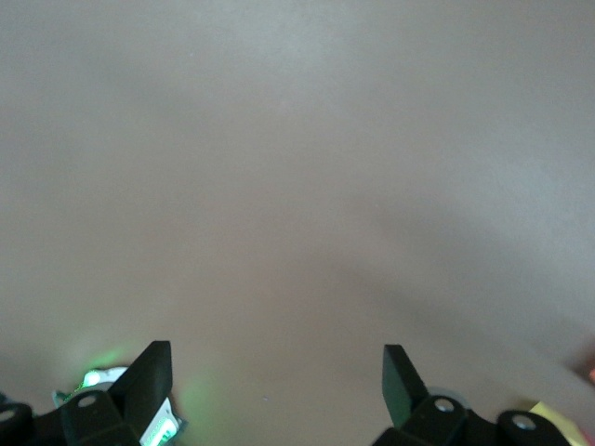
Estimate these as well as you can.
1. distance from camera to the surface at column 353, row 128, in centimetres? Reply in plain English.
The estimated depth of the surface at column 353, row 128 from the camera is 45.9 cm.
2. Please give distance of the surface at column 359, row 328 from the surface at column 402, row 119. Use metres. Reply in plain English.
Going straight from the surface at column 359, row 328 to the surface at column 402, row 119 covers 0.306 m.
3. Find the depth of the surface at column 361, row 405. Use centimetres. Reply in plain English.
The estimated depth of the surface at column 361, row 405 from the camera is 58.7 cm.
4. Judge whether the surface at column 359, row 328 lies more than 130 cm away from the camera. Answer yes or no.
no
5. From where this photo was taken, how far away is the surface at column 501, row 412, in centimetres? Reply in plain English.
Along the camera's viewing axis, the surface at column 501, row 412 is 55.4 cm out.
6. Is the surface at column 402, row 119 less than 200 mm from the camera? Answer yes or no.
no
